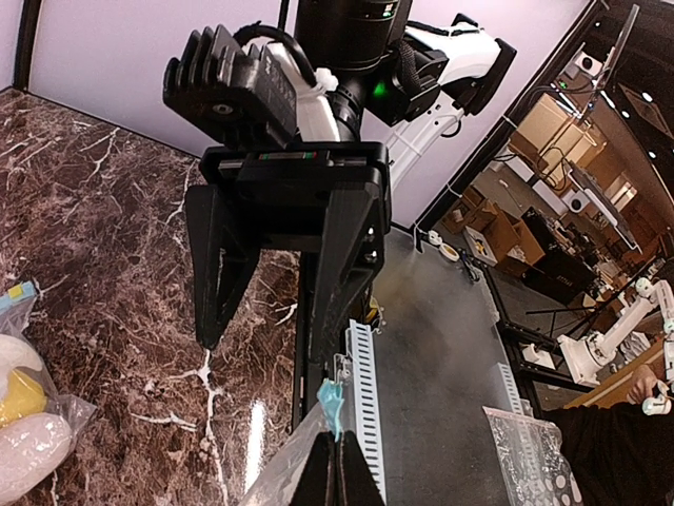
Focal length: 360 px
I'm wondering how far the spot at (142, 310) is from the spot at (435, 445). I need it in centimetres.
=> 43.8 centimetres.
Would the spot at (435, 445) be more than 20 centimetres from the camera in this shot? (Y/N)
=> Y.
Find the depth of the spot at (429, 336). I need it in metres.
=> 0.627 metres.
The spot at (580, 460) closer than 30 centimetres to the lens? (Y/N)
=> N.
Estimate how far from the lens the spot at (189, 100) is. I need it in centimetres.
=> 11.1 centimetres.
